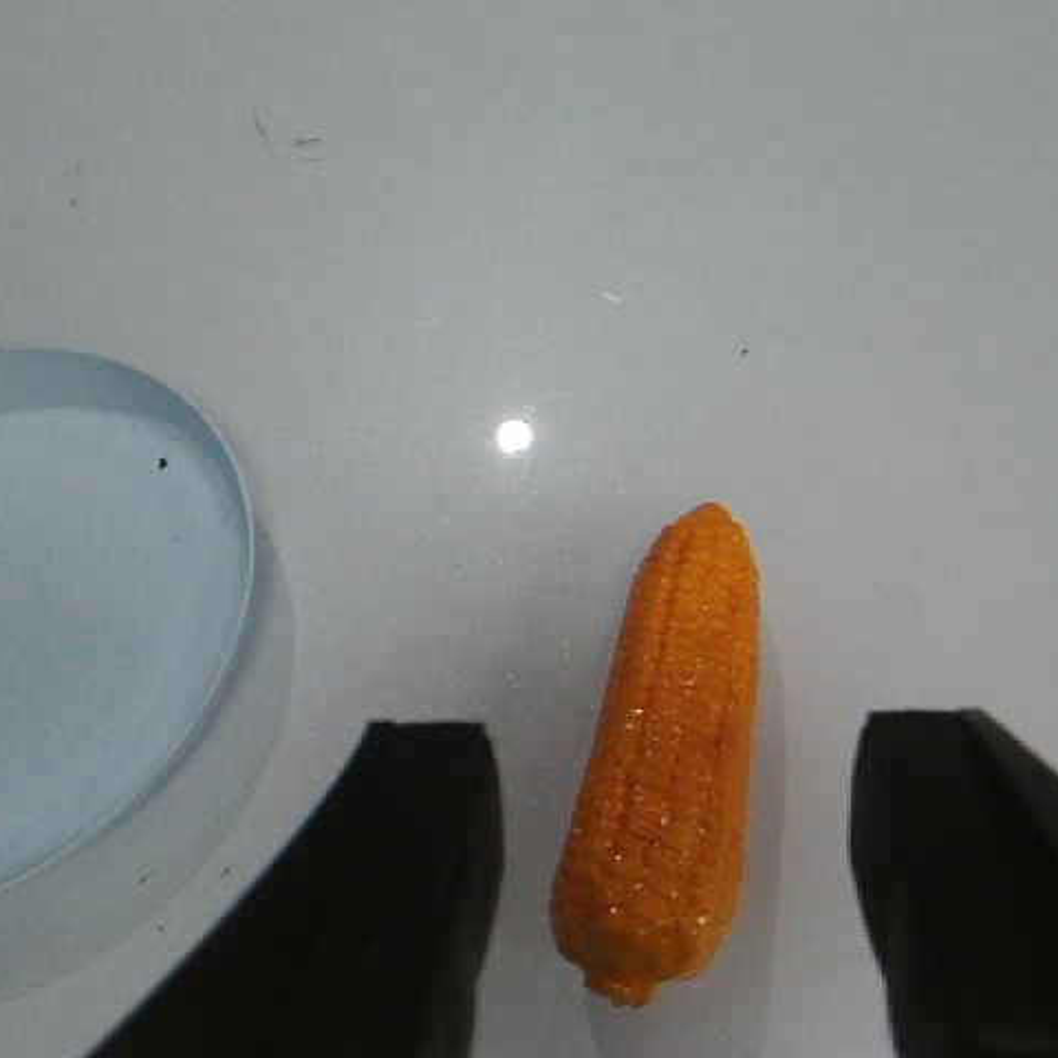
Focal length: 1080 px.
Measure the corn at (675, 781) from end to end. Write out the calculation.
Real span ≈ 13.1 cm
Endpoints: (617, 1001), (742, 528)
Apparent span = √((742 - 617)² + (1001 - 528)²) = 489 px
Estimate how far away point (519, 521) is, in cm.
35.7
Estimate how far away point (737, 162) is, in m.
0.426
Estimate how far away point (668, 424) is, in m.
0.372
